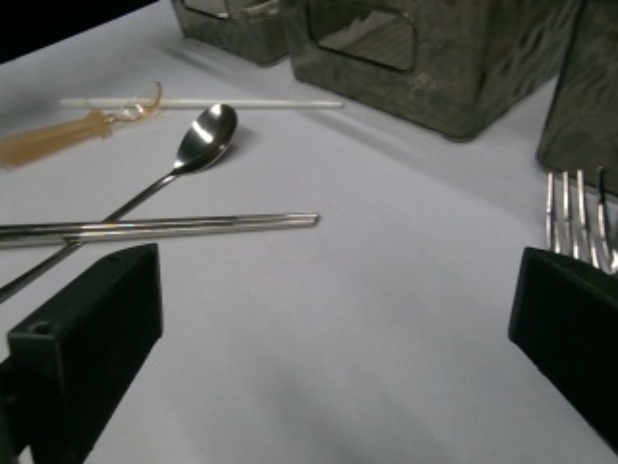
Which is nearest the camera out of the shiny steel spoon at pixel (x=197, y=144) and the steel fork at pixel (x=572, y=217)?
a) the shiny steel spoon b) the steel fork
b
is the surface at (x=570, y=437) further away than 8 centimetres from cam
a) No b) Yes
b
